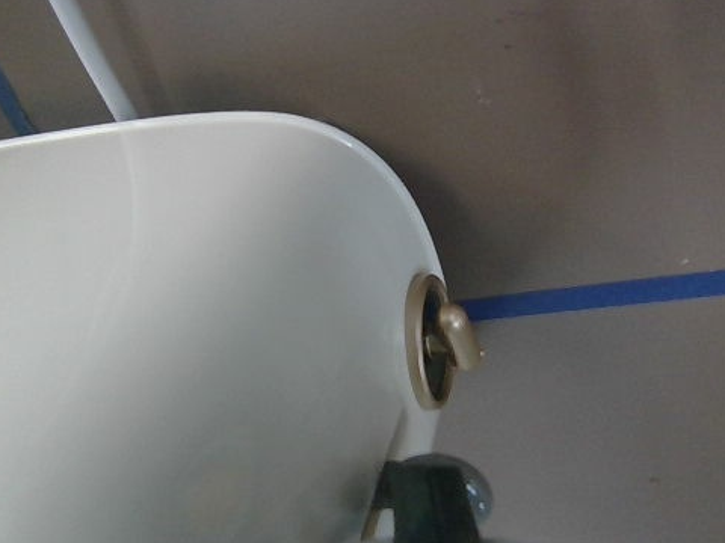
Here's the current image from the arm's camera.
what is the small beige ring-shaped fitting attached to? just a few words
the big white curved thing
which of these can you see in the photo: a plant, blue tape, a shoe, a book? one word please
tape
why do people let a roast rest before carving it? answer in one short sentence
resting helps the meat hold on to its juices when it's cut.
Is it the case that the point at (x=53, y=18) is closer to the camera than the point at (x=674, y=528)?
yes
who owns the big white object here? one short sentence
i can't tell who owns it from a photo.
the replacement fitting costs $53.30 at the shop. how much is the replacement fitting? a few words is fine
it's $53.30
